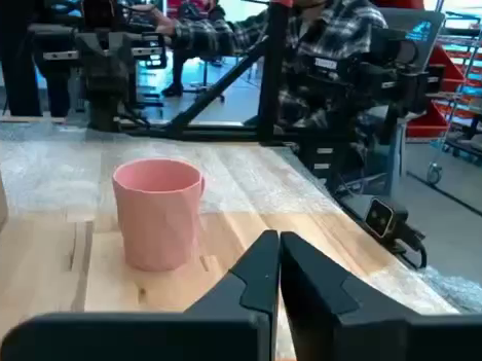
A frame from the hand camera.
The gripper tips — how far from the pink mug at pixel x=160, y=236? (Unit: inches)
9.5
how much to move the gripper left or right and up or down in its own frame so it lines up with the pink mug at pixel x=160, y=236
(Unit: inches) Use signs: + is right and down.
[-3.9, 3.9]
